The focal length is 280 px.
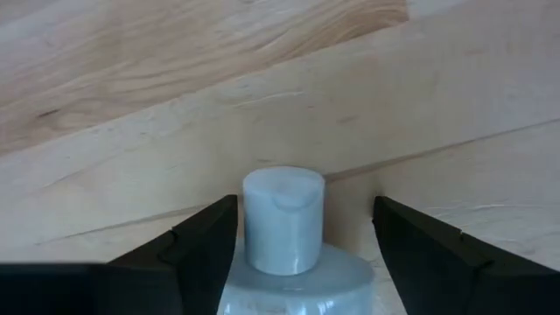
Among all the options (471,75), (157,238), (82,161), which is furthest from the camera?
(82,161)

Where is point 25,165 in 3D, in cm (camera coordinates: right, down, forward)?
(-11.3, 0.3, 12.5)

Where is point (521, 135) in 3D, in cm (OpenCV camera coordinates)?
(8.2, -0.8, 9.5)

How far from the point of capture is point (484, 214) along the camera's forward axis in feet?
0.348

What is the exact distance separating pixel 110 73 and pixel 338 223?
0.346 ft

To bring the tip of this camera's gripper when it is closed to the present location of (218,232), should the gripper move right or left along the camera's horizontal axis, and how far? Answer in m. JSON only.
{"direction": "left", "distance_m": 0.028}

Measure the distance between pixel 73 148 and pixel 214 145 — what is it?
6.3cm

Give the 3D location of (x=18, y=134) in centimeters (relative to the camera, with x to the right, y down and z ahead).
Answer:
(-11.2, -1.1, 12.0)

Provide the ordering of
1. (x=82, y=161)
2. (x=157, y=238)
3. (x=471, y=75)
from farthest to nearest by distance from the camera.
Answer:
(x=82, y=161) > (x=471, y=75) > (x=157, y=238)

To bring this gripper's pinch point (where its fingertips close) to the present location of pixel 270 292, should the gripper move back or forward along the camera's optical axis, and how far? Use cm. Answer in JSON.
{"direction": "back", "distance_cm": 2.0}

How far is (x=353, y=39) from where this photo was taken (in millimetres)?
92

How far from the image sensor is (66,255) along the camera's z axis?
141 mm

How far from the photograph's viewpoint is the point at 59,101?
0.113m

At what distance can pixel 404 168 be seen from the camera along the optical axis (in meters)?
0.104

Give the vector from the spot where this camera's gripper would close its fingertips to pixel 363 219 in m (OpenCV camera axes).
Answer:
(0.023, 0.005, 0.004)

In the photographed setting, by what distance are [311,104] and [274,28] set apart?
1.11 inches

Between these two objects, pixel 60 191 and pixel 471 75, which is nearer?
pixel 471 75

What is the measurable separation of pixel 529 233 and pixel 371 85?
0.083 metres

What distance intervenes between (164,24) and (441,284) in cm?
11.4

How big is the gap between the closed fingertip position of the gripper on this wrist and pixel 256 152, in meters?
0.029

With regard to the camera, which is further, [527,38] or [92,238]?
[92,238]

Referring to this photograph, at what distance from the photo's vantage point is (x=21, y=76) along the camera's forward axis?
0.111 m

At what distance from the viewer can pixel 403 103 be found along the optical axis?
0.317 feet

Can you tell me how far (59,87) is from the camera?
11.1 centimetres

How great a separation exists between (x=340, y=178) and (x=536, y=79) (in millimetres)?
69

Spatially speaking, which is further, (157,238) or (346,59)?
(346,59)

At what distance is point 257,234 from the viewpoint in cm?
9.1
